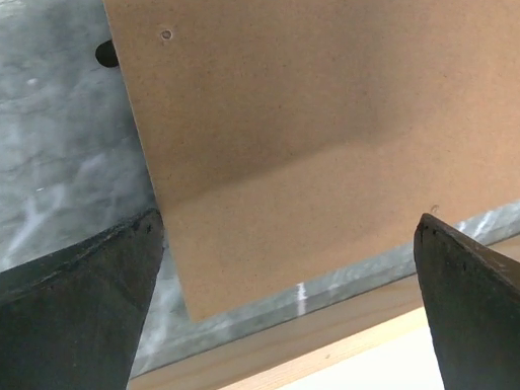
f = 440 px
In this image, the wood strip at (236,372) sits on the gripper's left.
